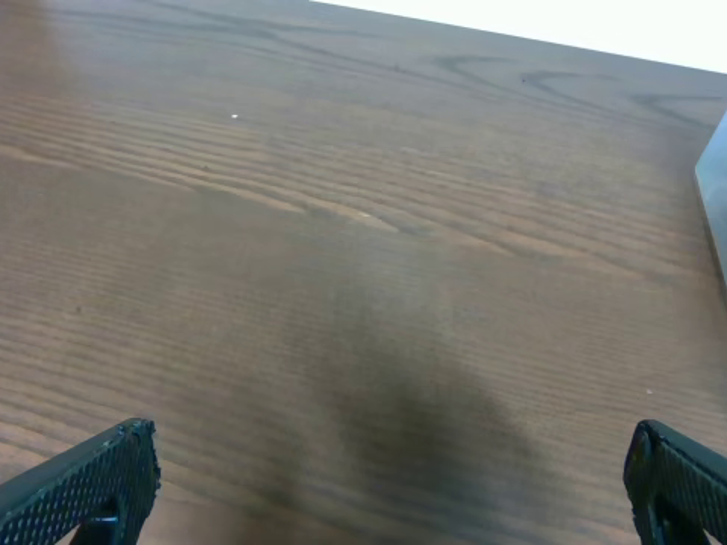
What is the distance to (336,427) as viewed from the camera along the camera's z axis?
0.748 feet

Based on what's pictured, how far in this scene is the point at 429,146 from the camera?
0.386 metres

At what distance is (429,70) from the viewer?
470mm

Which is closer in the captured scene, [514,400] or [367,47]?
[514,400]

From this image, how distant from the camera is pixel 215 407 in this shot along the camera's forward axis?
0.231 metres

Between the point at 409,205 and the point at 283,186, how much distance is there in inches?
3.43

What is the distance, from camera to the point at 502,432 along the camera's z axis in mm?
231

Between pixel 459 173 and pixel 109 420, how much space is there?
0.890 ft

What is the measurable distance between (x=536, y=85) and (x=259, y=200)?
0.304 metres

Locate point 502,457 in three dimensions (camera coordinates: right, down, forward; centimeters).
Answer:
(6.4, 8.5, 22.3)

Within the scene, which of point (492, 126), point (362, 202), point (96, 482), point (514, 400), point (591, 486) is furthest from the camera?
point (492, 126)

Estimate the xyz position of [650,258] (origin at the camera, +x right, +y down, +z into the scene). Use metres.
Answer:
(0.191, -0.010, 0.317)

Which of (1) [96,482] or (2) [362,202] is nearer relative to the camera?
(1) [96,482]

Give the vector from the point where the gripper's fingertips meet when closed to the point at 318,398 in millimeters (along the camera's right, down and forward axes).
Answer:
(-24, 27, 142)

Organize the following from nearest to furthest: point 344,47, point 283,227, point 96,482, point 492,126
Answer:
point 96,482 → point 283,227 → point 492,126 → point 344,47

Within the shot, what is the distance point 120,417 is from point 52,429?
0.028m

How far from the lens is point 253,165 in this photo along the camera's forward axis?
1.161 ft

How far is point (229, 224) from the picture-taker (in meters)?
0.312

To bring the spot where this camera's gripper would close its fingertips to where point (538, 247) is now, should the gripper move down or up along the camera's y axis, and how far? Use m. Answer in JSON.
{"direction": "up", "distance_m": 0.050}

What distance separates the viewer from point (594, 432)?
233mm

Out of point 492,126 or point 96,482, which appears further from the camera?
point 492,126

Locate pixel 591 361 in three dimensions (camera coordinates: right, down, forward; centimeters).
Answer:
(12.4, 4.8, 26.0)

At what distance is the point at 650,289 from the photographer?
11.73 inches

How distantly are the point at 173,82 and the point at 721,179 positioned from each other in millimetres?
434

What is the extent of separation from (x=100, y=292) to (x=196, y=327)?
5.9 centimetres

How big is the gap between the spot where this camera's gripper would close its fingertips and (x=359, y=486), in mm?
130

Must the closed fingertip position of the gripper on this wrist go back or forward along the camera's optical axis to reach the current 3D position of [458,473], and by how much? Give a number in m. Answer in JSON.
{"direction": "forward", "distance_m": 0.122}
